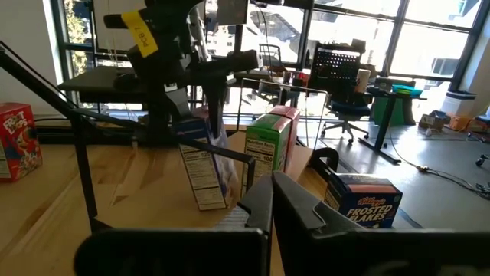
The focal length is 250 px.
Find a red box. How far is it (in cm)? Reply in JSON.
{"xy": [21, 158], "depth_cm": 43.1}
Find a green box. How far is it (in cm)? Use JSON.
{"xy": [268, 133], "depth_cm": 29.6}
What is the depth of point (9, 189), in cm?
40.4
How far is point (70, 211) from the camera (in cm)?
36.9
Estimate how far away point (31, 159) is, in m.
0.45
